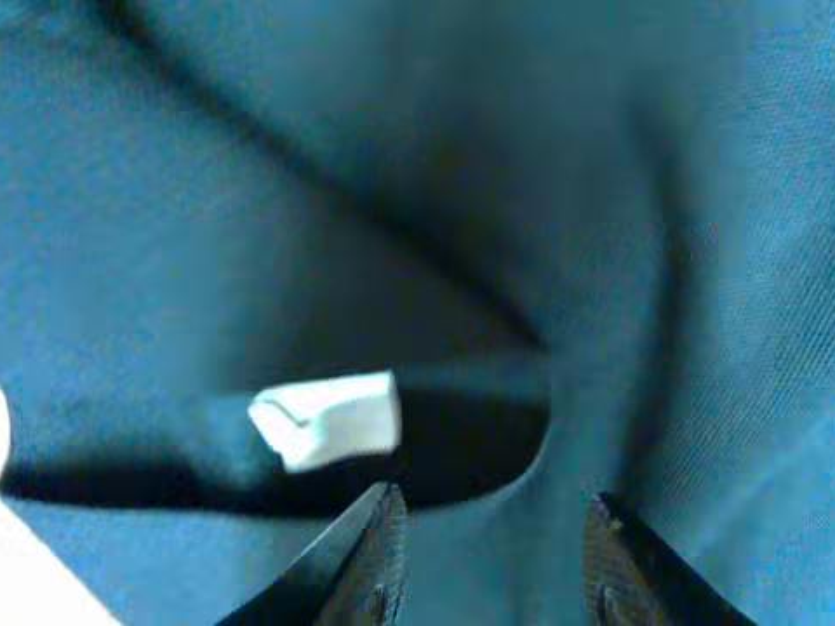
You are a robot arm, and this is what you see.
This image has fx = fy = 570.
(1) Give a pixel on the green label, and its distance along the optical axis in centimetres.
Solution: not in this picture
(2) Locate the white neck label and estimate the distance from the camera (centimetres).
Solution: <326, 419>, 12.9 cm
(3) Point to the cloth.
Solution: <757, 261>
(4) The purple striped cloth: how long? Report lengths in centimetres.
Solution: not visible
